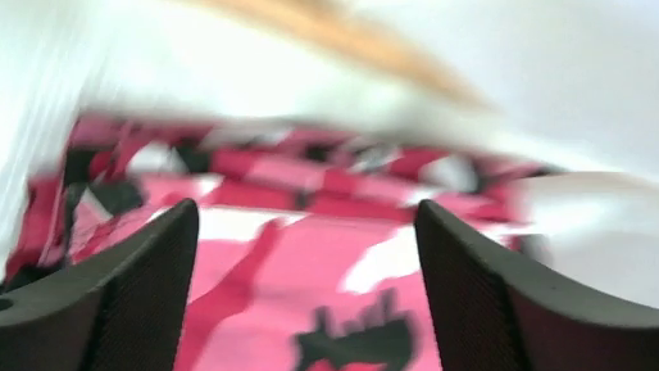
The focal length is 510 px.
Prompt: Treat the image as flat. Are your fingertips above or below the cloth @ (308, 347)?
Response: above

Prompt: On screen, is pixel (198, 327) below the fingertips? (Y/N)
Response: Y

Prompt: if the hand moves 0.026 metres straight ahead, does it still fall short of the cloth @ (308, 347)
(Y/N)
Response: Y

